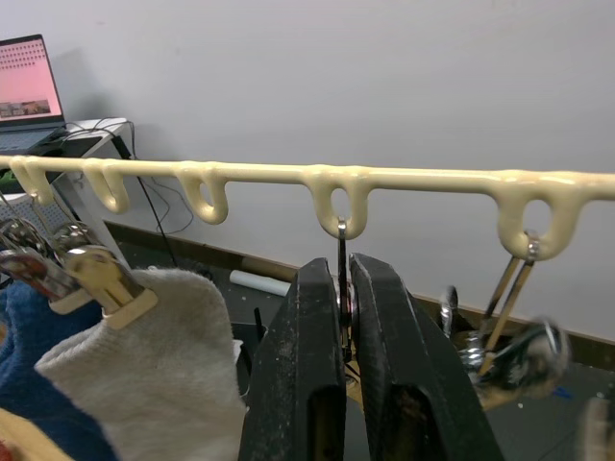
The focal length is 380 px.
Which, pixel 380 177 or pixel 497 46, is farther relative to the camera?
pixel 497 46

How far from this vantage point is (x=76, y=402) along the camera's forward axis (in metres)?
0.165

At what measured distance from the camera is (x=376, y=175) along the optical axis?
0.349 ft

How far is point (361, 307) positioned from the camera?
0.081 metres

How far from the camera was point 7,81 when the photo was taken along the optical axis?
0.993 metres

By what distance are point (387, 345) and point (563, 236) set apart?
0.219 feet

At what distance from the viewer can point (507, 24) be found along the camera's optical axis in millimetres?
627

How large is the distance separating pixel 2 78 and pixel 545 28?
4.160ft

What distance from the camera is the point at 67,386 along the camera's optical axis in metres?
0.159

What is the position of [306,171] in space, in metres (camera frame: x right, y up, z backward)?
(-0.001, 0.017, -0.111)

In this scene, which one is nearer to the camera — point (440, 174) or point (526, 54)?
point (440, 174)

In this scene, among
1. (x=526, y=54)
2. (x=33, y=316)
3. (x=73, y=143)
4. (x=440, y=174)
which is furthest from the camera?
(x=73, y=143)

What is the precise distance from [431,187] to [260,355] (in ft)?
0.213

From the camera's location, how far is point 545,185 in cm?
9.5

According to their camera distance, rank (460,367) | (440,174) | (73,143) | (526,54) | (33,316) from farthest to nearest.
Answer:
(73,143) > (526,54) > (33,316) > (440,174) > (460,367)

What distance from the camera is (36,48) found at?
0.953 metres

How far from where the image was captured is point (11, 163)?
0.157m

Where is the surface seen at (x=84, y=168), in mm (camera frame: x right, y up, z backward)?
(-84, 22, -140)

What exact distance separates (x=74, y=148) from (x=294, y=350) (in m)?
1.010

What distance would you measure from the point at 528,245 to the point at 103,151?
3.625 feet

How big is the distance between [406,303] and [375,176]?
4.3cm

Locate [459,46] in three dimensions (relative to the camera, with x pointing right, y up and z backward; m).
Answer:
(0.274, 0.328, -0.674)
